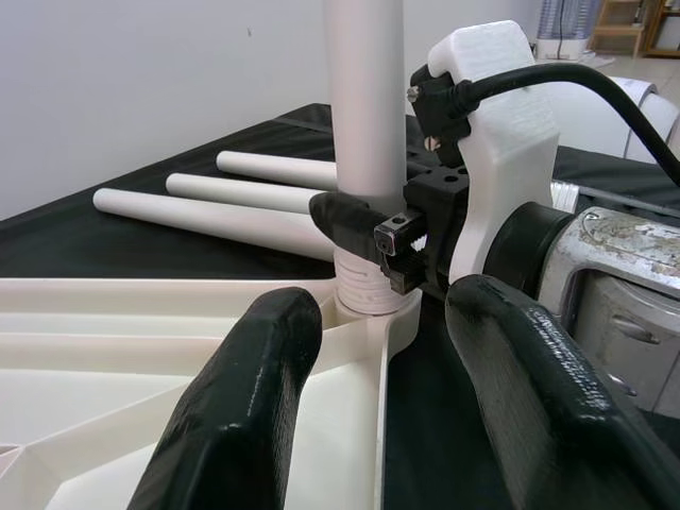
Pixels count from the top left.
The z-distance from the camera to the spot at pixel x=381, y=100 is 18 centimetres.
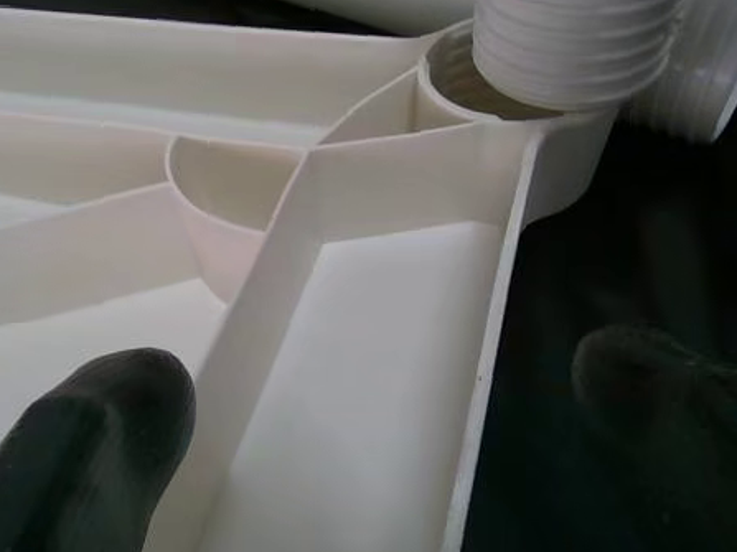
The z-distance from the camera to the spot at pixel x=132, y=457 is 8 centimetres.
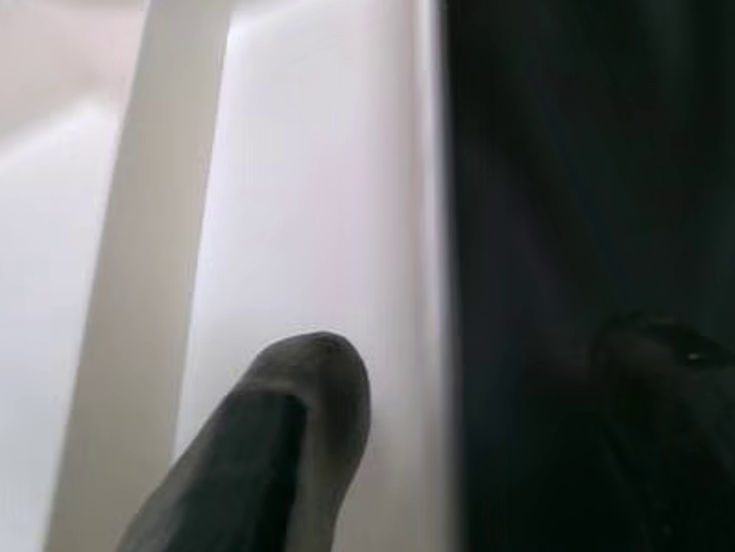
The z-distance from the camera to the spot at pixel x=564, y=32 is 17 centimetres.
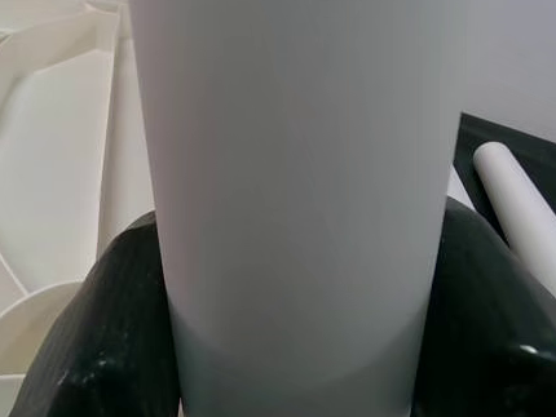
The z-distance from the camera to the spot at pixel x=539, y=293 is 6 centimetres.
